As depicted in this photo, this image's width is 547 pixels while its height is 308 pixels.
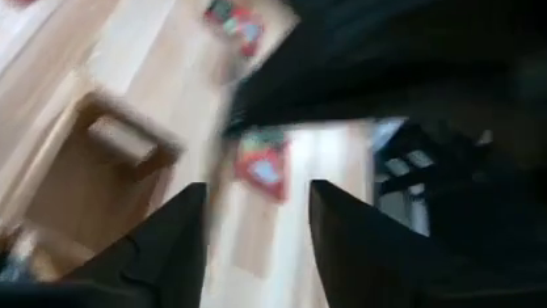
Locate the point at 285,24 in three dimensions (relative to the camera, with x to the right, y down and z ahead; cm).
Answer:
(1.4, -17.1, 55.6)

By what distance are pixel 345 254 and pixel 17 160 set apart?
237 millimetres

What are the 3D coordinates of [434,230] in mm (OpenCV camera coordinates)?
(851, 403, 2412)

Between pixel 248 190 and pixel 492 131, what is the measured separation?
285 millimetres

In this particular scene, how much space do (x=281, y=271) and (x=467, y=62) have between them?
30.3cm

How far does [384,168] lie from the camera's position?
0.80 meters

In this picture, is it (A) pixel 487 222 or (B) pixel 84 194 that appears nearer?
(B) pixel 84 194

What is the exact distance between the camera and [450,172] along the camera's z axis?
0.78 meters

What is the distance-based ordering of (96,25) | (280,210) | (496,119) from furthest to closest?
(280,210), (96,25), (496,119)

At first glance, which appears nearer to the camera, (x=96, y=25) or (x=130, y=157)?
(x=130, y=157)

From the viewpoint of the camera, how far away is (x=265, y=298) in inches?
14.08

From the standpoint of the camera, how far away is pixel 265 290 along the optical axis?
361 mm

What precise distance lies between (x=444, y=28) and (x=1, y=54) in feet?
0.91

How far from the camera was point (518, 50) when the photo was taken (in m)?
0.10

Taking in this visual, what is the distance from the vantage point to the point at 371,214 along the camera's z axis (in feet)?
0.29

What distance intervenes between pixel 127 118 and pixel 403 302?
0.21m

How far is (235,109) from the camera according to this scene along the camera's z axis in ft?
0.43

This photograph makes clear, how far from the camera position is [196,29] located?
41.9 centimetres

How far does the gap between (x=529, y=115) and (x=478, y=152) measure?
27.01 inches

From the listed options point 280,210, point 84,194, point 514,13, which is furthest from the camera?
point 280,210

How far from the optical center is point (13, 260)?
174mm

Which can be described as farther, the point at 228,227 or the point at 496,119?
the point at 228,227

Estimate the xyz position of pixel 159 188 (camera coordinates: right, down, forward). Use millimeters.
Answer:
(-72, 21, 263)
